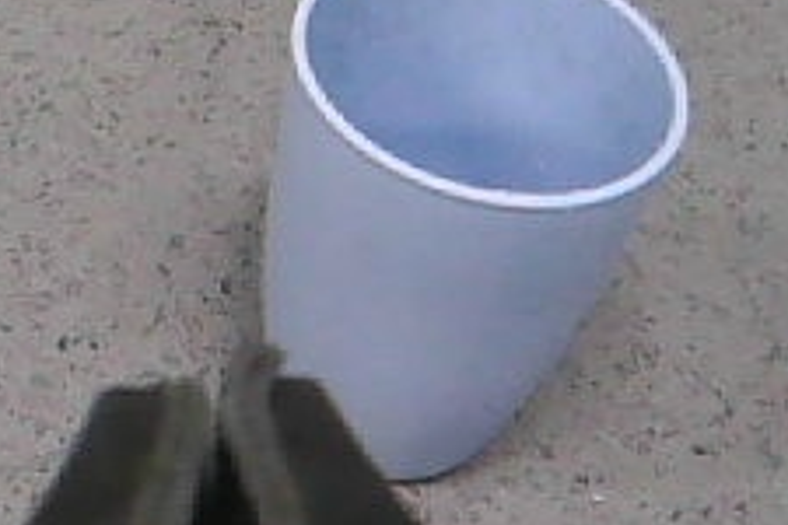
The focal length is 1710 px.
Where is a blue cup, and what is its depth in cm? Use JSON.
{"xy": [488, 106], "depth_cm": 38.3}
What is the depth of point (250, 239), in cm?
43.3
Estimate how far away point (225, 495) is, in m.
0.109
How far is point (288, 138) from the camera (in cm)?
33.5
